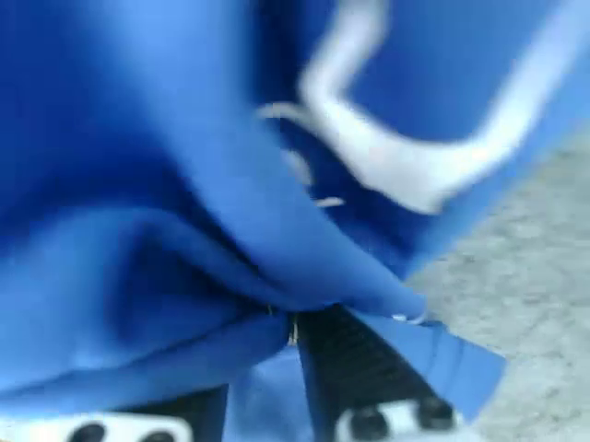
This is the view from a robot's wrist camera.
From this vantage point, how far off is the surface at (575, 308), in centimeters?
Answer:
~13.4 cm
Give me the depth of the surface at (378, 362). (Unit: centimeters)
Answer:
~9.4 cm
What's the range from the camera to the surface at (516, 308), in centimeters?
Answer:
~13.1 cm
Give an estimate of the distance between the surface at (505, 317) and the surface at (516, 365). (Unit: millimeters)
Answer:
~36 mm
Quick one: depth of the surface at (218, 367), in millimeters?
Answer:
~95 mm
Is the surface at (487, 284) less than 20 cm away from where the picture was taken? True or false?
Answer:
True
